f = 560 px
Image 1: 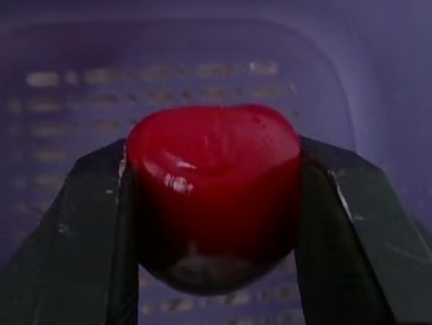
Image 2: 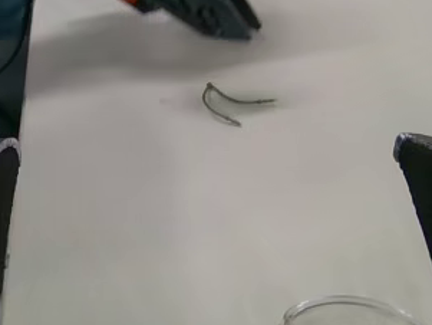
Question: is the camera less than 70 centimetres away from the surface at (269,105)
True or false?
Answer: true

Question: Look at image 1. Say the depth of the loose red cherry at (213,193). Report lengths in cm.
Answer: 7.9 centimetres

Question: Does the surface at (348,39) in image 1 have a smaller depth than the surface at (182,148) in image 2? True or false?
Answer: true

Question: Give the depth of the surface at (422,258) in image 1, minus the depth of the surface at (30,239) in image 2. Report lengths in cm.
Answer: -27.6 centimetres

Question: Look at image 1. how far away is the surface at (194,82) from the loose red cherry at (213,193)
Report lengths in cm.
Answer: 11.0 centimetres

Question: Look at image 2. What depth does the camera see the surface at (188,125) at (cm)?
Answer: 38.6 centimetres

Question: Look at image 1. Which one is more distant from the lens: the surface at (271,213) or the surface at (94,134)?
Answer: the surface at (94,134)

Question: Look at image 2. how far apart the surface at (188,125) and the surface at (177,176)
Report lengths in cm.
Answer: 4.2 centimetres

